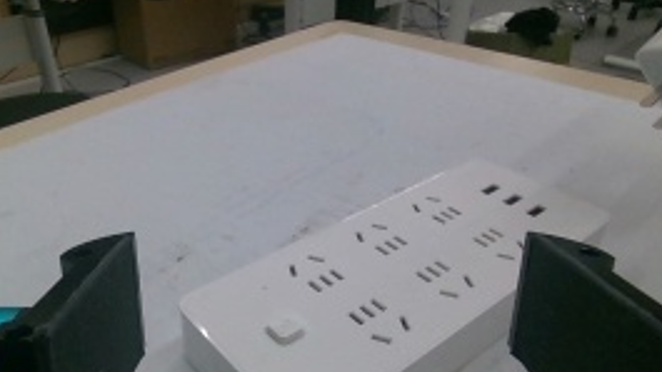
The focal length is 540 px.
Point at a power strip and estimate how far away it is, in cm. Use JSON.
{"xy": [340, 325], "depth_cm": 21.7}
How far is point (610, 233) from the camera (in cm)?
32.0
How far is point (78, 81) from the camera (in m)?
2.37
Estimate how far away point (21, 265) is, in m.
0.30
